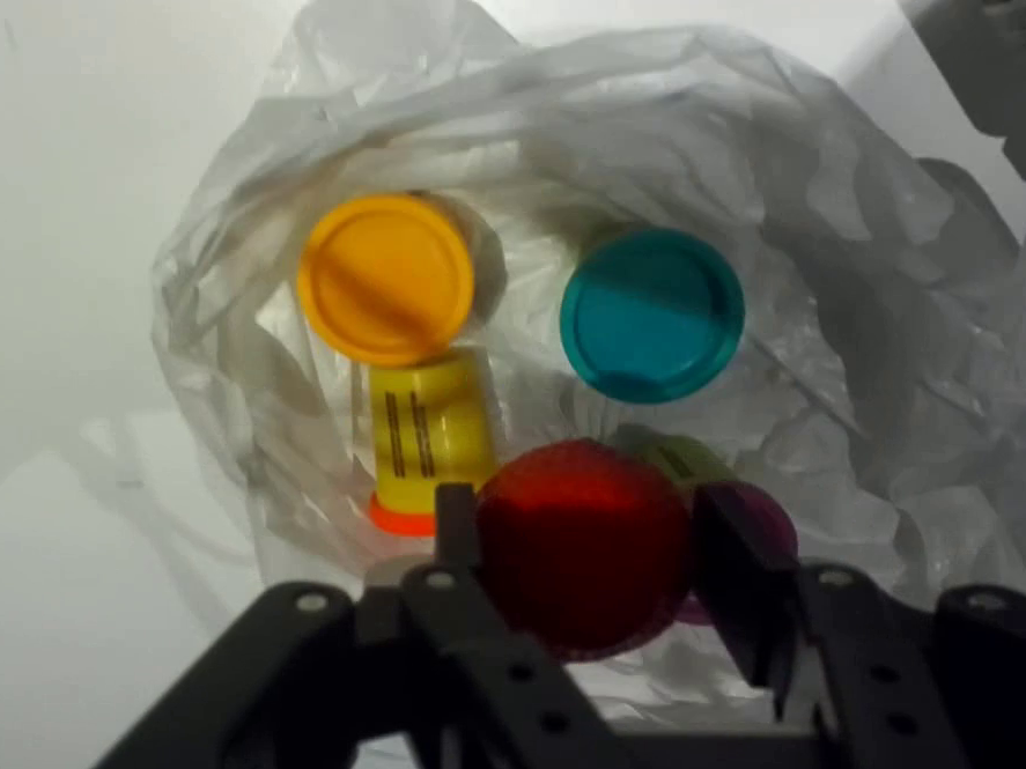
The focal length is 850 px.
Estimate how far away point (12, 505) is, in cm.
35.7
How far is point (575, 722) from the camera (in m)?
0.088
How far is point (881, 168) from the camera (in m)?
0.236
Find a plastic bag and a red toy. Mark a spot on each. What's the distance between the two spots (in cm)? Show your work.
Plastic bag: at (931, 403), depth ≈ 26.1 cm
Red toy: at (582, 512), depth ≈ 16.6 cm
Gap in the image plane ≈ 12.6 cm
Depth gap = 26.1 - 16.6 = 9.5 cm
Total distance = √(gap in the image plane² + depth gap²) = √(12.6² + 9.5²) = 15.8 cm
